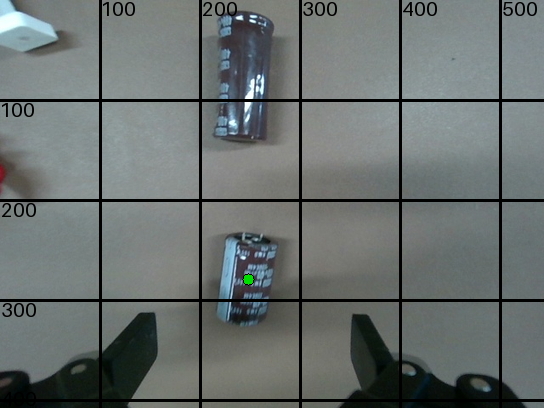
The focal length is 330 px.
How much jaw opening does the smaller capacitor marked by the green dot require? 2.8 cm.
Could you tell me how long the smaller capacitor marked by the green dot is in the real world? 5.2 cm.
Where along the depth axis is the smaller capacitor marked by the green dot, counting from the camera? 17.8 cm.
